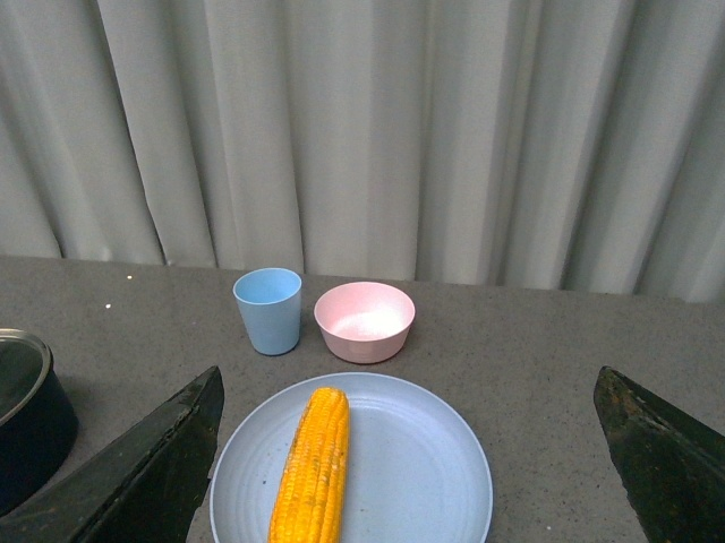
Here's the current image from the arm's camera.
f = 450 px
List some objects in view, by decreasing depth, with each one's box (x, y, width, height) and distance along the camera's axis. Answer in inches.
- gray curtain: [0, 0, 725, 301]; 22.9 in
- pink bowl: [314, 282, 101, 82]; 22.9 in
- blue cup: [233, 268, 68, 87]; 21.7 in
- light gray plate: [211, 372, 282, 171]; 15.4 in
- black pot: [0, 329, 78, 187]; 15.3 in
- yellow corn cob: [267, 387, 83, 156]; 12.5 in

